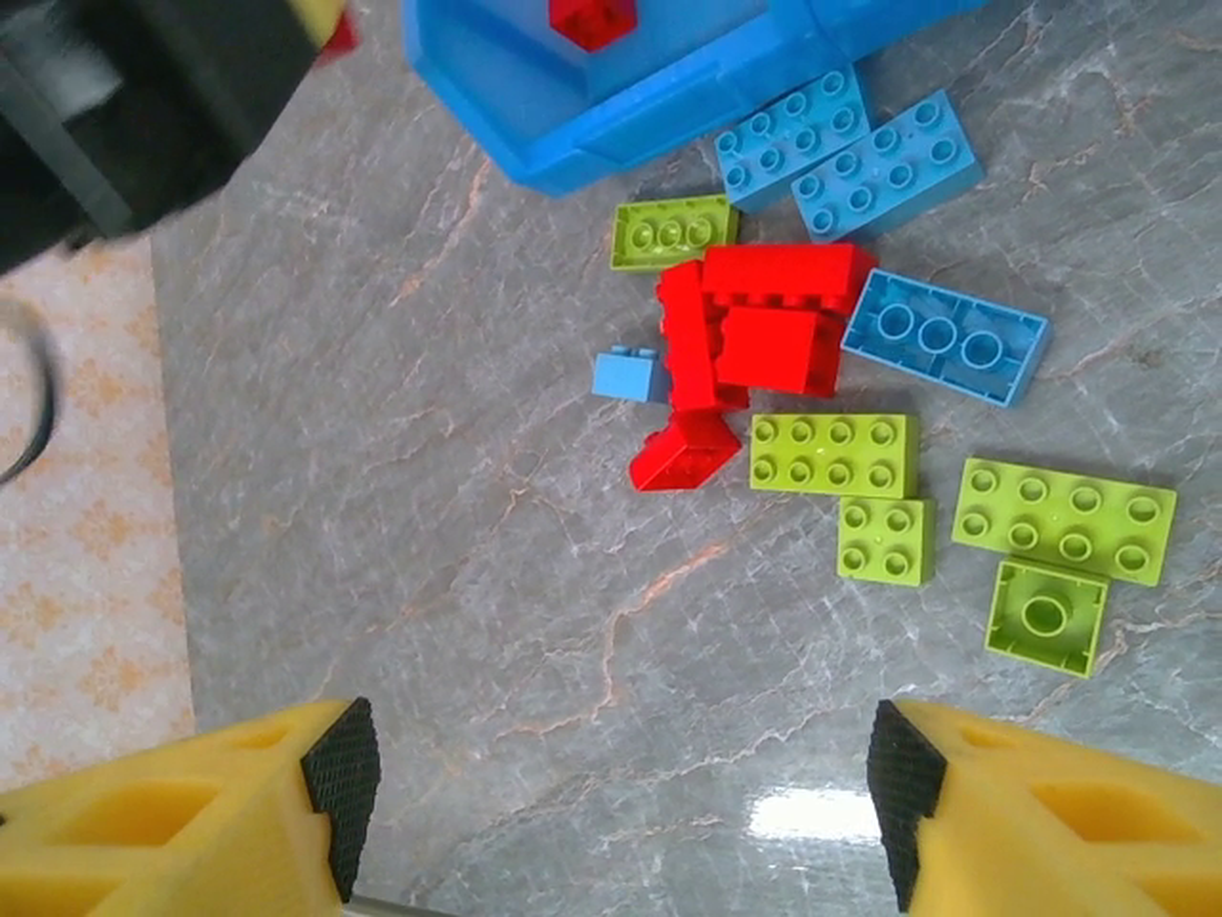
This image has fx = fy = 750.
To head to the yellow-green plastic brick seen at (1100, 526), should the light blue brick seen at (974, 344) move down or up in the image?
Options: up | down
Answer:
down
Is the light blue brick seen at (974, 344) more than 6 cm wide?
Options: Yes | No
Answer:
No
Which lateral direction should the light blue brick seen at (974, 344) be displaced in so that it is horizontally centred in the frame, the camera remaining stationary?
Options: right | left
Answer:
left
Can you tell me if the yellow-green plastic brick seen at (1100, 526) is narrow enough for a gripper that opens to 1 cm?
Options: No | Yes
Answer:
No
